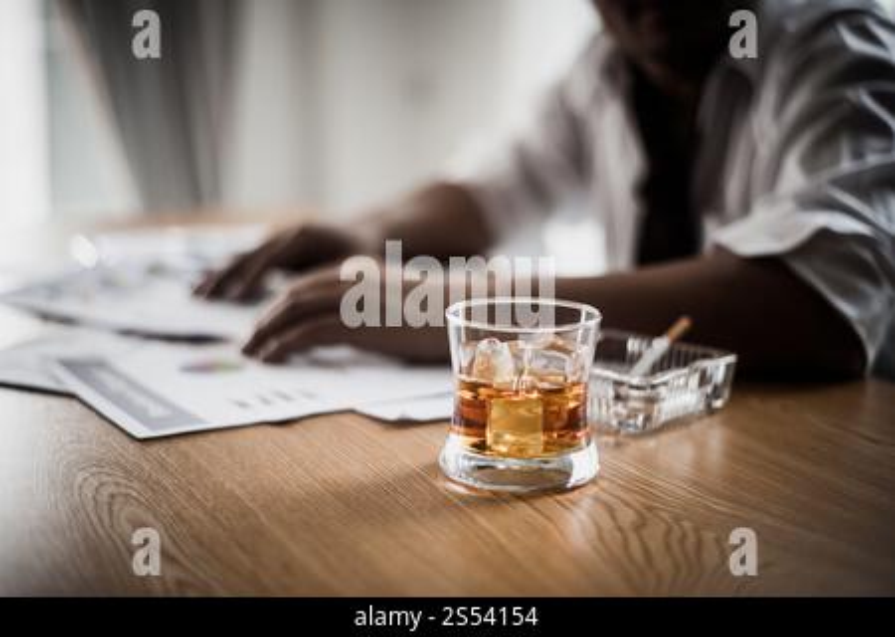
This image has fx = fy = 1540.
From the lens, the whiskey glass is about 828 mm away.
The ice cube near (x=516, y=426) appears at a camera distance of 826 mm.
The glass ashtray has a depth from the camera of 910 mm.
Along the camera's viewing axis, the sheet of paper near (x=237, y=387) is 984 mm out.
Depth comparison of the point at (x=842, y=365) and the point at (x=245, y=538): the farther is the point at (x=842, y=365).
